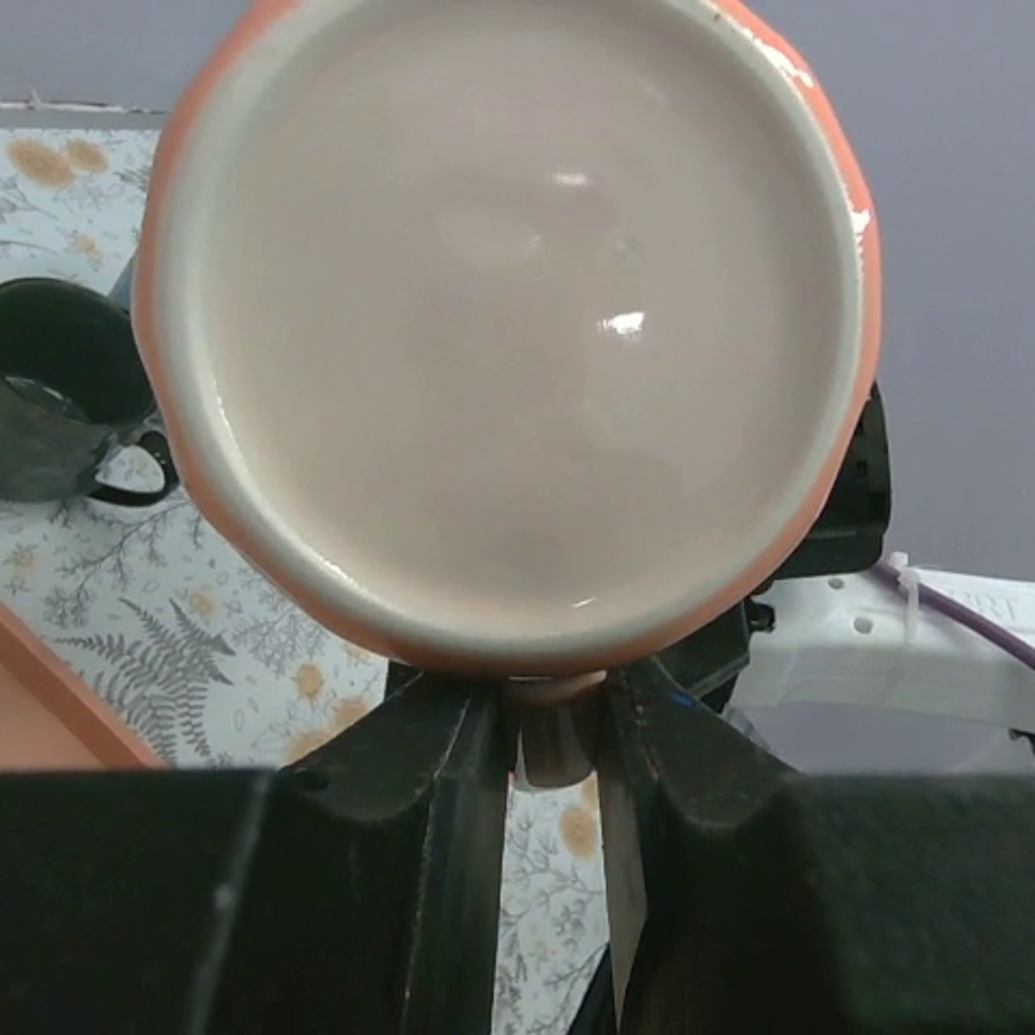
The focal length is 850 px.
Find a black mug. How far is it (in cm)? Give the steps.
Position in the image: (14, 447)
Opposite edges: (54, 498), (62, 280)
Apparent size = sqrt((62 - 54)**2 + (498 - 280)**2) = 218 px
Real size ~ 11.4 cm
Distance = focal length * real size / apparent size = 850 * 11.4 / 218 = 44.4 cm
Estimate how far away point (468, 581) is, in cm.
8.8
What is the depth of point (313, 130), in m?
0.081
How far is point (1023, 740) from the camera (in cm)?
42.8
